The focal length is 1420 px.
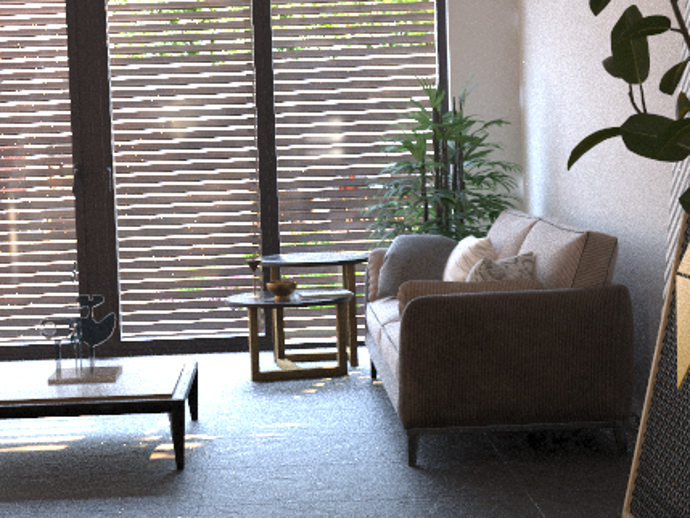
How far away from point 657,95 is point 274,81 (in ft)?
12.2

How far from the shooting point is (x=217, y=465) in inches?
232

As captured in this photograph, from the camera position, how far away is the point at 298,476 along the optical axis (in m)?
5.64

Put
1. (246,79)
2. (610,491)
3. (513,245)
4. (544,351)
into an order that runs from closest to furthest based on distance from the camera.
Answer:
(610,491)
(544,351)
(513,245)
(246,79)

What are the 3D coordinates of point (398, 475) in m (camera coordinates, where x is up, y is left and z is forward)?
(-0.85, -0.21, 5.62)

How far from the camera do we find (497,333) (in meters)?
5.69

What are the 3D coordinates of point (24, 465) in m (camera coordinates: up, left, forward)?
(-0.87, 1.35, 5.98)

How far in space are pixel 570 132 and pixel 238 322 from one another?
2718 millimetres

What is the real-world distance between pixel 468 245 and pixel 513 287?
1380 millimetres

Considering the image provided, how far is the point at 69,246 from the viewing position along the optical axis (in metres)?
9.11

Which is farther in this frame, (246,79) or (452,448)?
(246,79)

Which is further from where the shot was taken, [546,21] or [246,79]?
[246,79]

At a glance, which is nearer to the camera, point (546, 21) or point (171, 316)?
point (546, 21)

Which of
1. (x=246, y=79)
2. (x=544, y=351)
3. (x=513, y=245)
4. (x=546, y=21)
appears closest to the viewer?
(x=544, y=351)

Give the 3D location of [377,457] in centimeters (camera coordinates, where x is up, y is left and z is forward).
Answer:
(-82, -13, 595)

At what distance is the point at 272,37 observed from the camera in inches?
357

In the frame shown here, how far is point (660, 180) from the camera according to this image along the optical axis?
585 cm

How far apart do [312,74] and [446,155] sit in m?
1.26

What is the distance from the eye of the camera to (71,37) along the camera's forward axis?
893 cm

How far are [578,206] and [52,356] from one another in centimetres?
362

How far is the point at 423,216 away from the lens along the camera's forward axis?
8.41 m

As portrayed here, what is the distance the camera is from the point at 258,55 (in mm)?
9000

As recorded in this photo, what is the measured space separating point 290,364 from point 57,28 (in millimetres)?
2690
